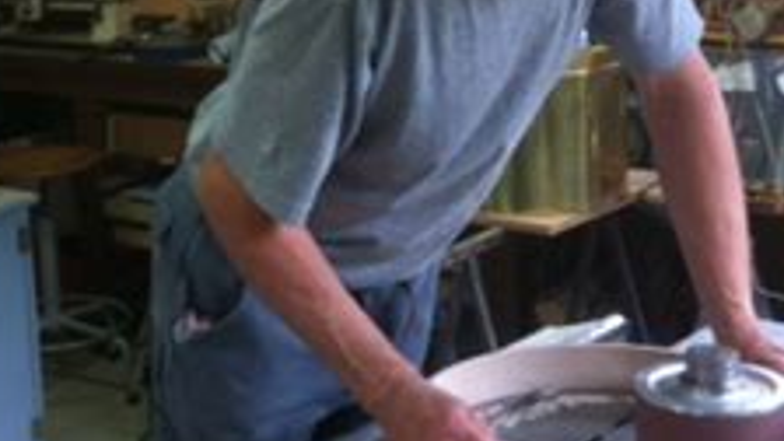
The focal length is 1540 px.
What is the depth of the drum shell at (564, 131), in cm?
296.9
